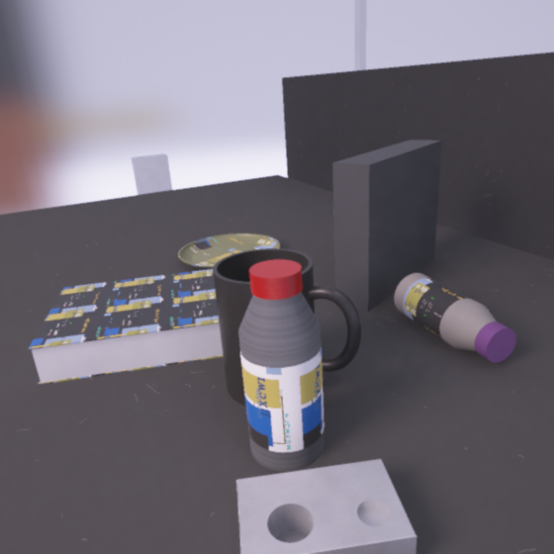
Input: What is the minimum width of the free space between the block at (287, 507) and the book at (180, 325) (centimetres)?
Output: 17
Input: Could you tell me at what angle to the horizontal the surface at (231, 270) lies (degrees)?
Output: 90
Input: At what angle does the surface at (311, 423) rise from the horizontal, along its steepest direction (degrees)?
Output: 90
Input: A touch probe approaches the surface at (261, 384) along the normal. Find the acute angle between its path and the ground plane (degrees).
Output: 0
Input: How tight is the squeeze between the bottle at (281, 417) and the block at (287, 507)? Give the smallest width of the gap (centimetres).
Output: 2
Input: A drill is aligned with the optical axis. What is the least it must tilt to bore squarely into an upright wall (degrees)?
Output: 22
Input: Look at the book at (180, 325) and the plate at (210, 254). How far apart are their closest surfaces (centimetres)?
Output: 7
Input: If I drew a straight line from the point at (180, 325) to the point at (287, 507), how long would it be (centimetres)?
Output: 21
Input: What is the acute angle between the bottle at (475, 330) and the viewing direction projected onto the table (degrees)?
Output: 20
